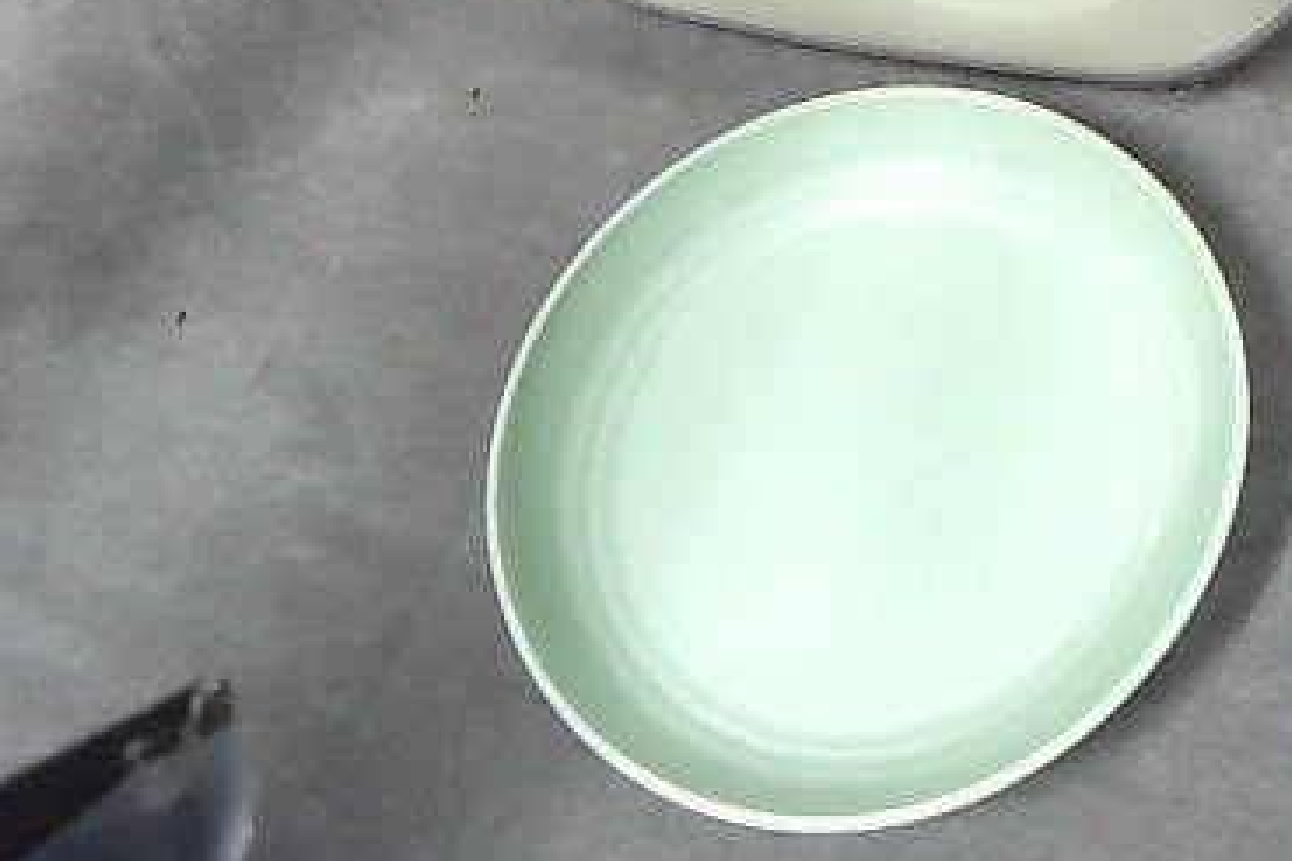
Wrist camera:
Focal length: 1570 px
Give me the range from the camera to the plate.
About 40.8 cm.
Looking at the picture, what's the actual width of the plate?
It measures about 19.4 cm.
